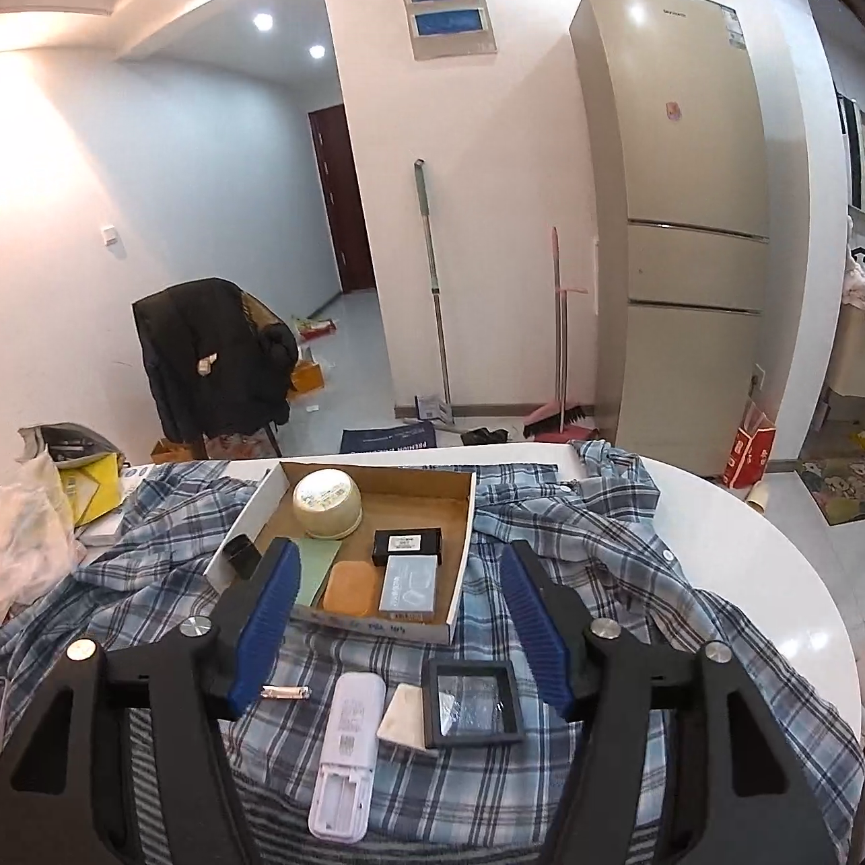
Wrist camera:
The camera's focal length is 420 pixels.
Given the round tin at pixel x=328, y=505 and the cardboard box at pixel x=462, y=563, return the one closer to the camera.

When the round tin at pixel x=328, y=505 and the cardboard box at pixel x=462, y=563 are compared by distance to the camera, the closer is the cardboard box.

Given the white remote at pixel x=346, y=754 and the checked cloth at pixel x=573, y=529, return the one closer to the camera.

When the white remote at pixel x=346, y=754 and the checked cloth at pixel x=573, y=529 are compared by distance to the camera, the closer is the white remote.

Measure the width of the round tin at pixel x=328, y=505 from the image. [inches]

The round tin at pixel x=328, y=505 measures 2.8 in across.

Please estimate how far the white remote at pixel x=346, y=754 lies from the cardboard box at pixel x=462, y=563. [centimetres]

The direct distance between the white remote at pixel x=346, y=754 and the cardboard box at pixel x=462, y=563 works out to 18.4 cm.

